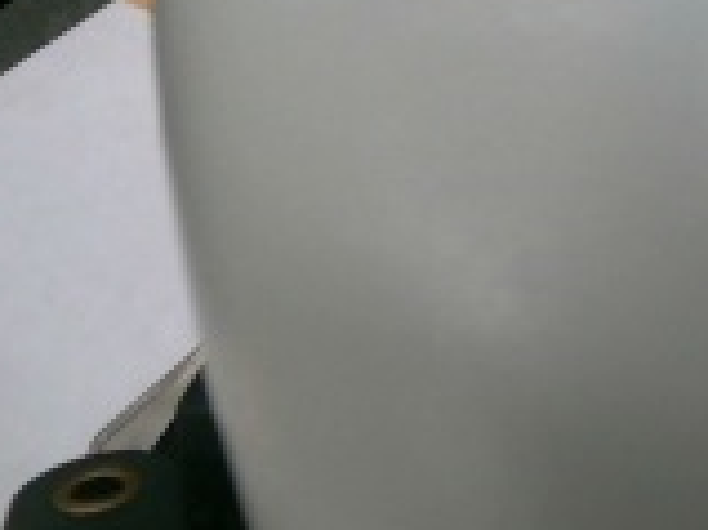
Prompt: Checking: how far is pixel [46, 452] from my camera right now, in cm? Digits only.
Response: 36.8

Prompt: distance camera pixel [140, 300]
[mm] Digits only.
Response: 406

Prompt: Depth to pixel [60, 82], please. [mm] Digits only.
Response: 503

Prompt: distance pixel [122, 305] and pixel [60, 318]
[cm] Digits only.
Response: 2.4

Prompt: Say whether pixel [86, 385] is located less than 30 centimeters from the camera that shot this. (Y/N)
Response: N

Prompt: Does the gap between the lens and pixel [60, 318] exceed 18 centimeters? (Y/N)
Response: Y

